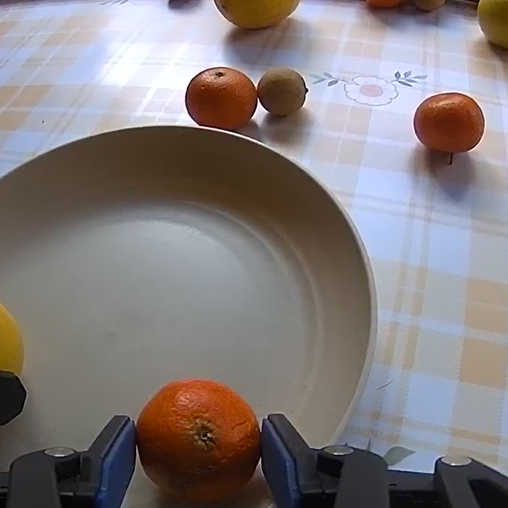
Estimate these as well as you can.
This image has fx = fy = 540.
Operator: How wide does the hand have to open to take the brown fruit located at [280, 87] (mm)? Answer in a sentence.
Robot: I'd put it at 26 mm.
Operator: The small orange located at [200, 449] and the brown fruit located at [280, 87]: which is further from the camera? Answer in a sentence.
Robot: It's the brown fruit.
